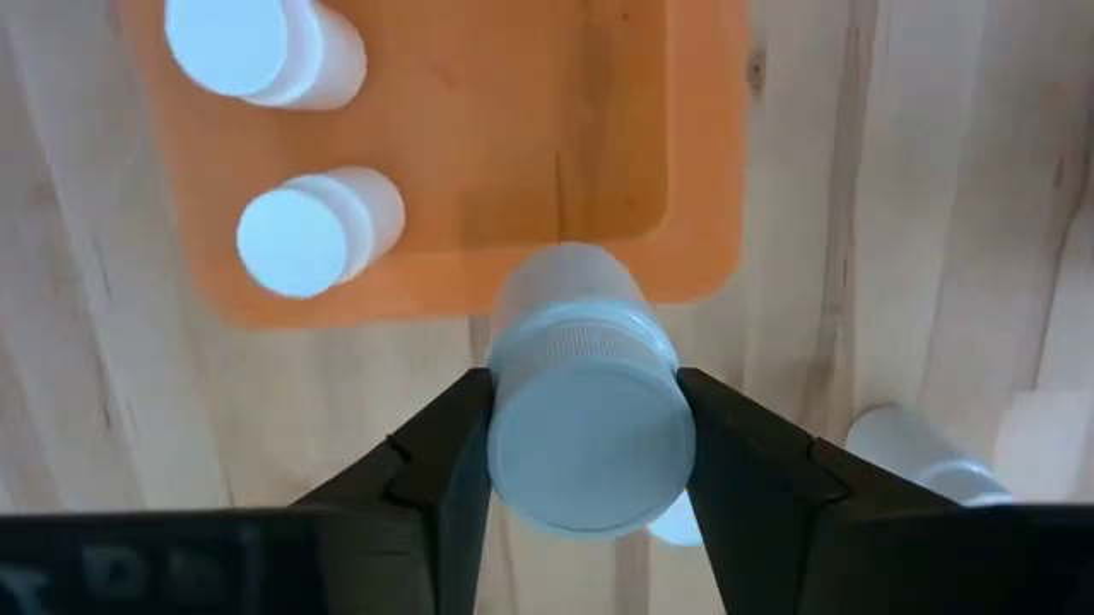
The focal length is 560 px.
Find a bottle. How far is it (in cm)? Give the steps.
Position in the image: (587, 410)
Edges: (496, 390), (681, 390)
Span in the image = 681 − 496 = 185 px
Actual span ≈ 3.1 cm
Depth = focal length × actual span ÷ span in the image = 560 × 3.1 ÷ 185 = 9.4 cm
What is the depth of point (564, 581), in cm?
30.2
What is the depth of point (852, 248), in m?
0.25
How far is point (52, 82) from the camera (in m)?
0.23
